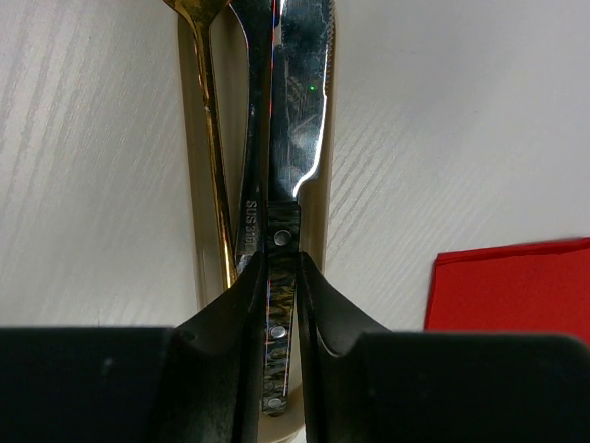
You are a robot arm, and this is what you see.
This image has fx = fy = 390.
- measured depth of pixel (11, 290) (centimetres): 14.7
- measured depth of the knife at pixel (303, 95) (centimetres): 11.9
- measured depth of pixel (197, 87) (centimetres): 13.0
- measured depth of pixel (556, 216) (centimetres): 18.3
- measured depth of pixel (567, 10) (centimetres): 14.4
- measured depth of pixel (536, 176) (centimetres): 17.2
